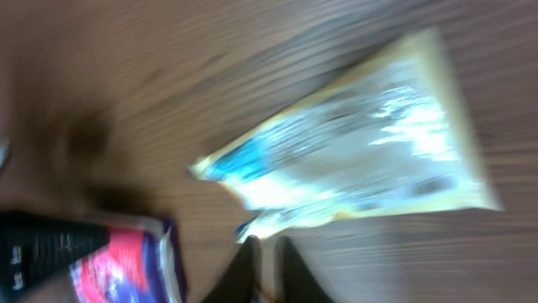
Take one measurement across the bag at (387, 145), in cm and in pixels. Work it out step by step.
True size ≈ 21.0 cm
Opposite edges: (240, 199), (468, 116)
Size in the image = √((468 - 240)² + (199 - 116)²) = 243 px
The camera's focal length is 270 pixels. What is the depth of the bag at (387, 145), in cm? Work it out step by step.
Depth = focal length · true size / size in the image = 270 · 21.0 / 243 = 23.3 cm
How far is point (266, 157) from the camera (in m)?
0.253
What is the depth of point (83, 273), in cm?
30.4
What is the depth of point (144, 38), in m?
0.252
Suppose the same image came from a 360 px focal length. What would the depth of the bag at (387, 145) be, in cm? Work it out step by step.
Depth = focal length · true size / size in the image = 360 · 21.0 / 243 = 31.1 cm
